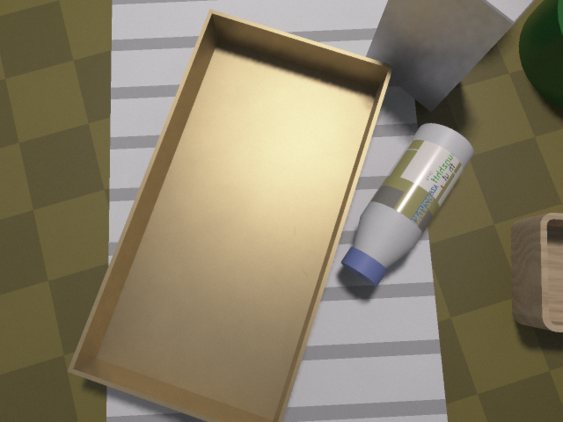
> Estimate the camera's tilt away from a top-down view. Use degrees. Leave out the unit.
9
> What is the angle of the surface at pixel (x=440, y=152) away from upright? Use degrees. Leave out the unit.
84
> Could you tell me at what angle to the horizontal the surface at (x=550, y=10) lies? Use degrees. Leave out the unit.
90
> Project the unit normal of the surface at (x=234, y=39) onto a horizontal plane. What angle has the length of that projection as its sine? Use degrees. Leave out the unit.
89
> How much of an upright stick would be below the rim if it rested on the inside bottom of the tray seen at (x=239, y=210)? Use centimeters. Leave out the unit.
3.3
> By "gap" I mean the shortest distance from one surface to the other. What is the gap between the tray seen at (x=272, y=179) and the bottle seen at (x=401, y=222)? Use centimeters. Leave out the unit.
0.7
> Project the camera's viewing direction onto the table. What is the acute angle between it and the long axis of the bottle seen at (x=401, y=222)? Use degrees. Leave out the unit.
34
